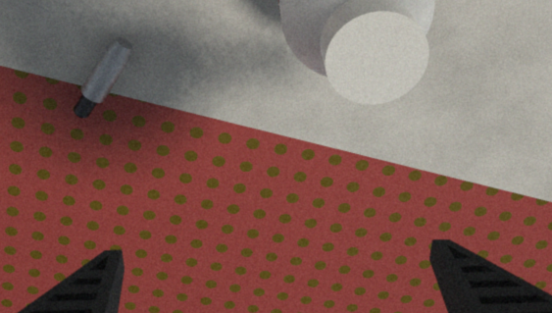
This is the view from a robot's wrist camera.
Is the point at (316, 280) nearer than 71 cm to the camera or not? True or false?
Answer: True
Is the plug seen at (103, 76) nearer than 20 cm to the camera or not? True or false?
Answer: False
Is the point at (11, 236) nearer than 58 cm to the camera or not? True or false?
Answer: True
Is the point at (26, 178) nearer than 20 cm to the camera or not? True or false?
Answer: False
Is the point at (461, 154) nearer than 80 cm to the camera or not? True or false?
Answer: True
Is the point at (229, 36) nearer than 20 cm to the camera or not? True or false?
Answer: False
